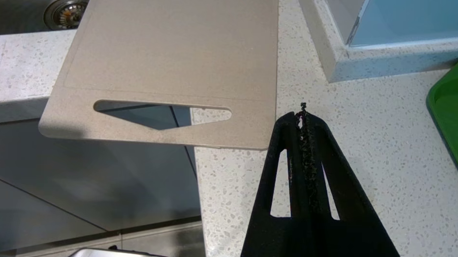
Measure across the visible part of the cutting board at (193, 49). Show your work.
True span: about 25.5 cm
Edges: (72, 43), (276, 54)
Span in pixels = sqrt((276 - 72)^2 + (54 - 43)^2) = 204 px
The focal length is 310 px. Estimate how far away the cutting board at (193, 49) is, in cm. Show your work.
Depth = focal length * true span / span in pixels = 310 * 25.5 / 204 = 38.8 cm
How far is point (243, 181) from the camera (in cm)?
33.3
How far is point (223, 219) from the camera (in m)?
0.312
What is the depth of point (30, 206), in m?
0.653
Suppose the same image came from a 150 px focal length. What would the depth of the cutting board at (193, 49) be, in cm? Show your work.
Depth = focal length * true span / span in pixels = 150 * 25.5 / 204 = 18.8 cm
